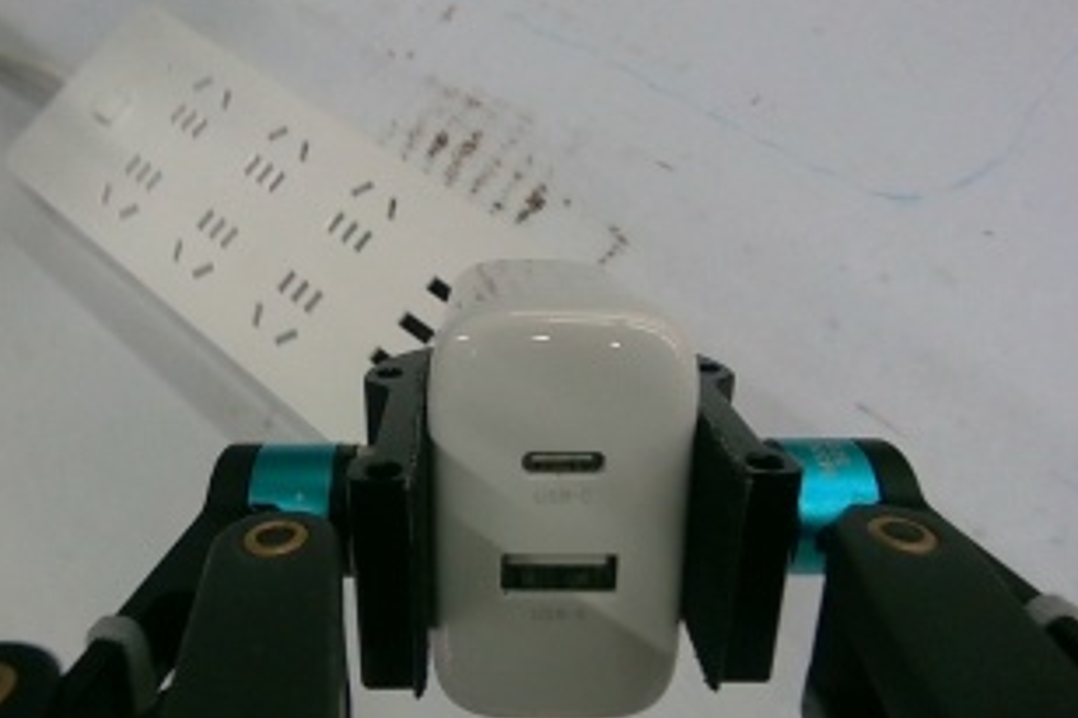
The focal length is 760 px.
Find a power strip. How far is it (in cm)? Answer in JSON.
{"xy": [295, 239], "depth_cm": 25.1}
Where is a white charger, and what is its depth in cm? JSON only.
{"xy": [561, 397], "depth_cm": 8.6}
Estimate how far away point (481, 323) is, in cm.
8.5
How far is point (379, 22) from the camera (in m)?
0.309
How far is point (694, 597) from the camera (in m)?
0.091
